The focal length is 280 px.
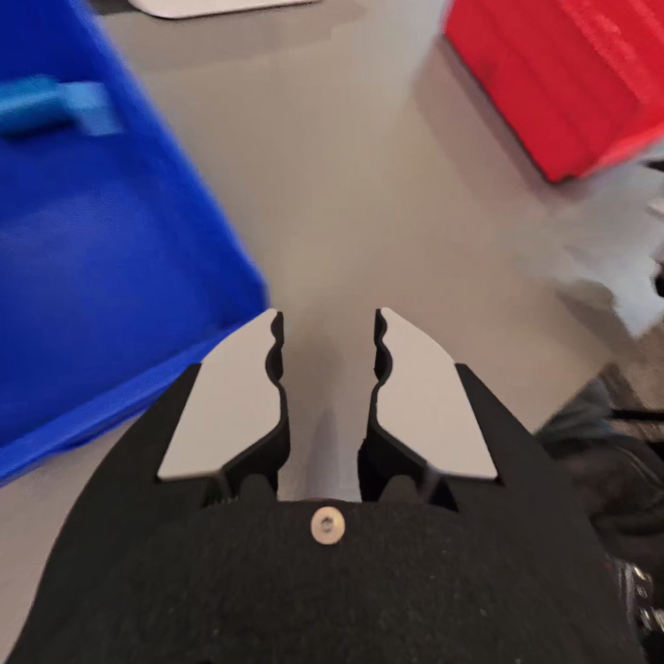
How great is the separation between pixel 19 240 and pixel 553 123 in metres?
0.539

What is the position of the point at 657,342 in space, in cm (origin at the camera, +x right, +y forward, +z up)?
(148.2, 126.8, -5.0)

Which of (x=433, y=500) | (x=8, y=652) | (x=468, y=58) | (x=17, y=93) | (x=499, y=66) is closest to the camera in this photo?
(x=433, y=500)

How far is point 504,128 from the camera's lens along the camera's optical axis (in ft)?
1.204

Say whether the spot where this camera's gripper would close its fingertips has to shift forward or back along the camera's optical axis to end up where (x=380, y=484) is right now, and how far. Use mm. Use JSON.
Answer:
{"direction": "forward", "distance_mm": 94}

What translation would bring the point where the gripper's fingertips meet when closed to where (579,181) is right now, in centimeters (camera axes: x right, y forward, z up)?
(33.3, 23.1, 19.2)

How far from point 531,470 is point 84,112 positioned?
36.5cm

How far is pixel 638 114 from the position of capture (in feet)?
0.862

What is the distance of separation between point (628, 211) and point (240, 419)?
22.01 inches

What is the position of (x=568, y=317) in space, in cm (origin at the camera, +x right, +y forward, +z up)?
(27.0, 31.8, 1.6)

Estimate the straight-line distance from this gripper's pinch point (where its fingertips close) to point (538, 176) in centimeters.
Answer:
39.4

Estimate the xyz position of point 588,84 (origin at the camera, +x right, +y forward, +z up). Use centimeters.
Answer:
(25.9, 28.2, 25.0)

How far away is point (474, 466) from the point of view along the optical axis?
62mm

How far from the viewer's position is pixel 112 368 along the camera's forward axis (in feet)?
0.700

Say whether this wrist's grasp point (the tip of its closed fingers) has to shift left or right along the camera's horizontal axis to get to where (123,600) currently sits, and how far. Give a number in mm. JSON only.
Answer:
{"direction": "left", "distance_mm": 29}

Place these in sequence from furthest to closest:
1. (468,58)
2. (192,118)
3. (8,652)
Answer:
1. (468,58)
2. (192,118)
3. (8,652)

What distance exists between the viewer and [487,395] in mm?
80

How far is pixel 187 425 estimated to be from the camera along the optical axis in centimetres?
7.1

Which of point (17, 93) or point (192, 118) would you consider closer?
point (17, 93)

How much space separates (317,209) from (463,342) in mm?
201

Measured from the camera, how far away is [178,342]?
0.745 ft

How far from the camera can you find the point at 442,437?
0.225ft

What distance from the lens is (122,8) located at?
28.7cm

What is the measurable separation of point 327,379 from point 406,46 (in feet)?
1.449

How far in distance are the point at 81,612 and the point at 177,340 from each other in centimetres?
21.0

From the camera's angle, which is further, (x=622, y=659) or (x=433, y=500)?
(x=433, y=500)

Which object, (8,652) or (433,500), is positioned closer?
(433,500)
